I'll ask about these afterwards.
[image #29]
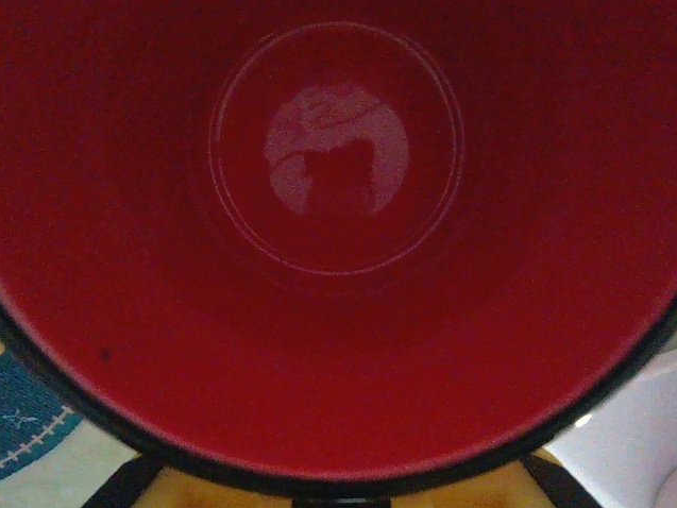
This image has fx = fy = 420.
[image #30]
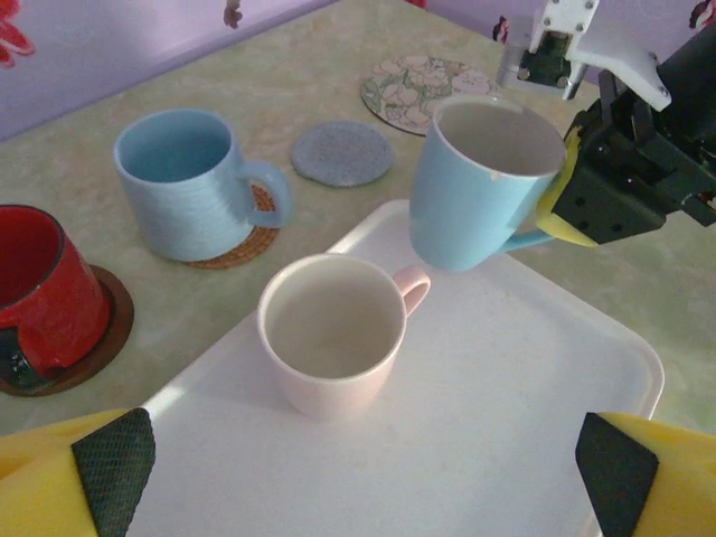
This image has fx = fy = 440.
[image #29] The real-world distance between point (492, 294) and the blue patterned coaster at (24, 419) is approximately 16.2cm.
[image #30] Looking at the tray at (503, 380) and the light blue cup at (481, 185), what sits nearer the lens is the light blue cup.
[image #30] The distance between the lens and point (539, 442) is 30.4cm.
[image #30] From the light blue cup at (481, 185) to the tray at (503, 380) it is 16.2cm.
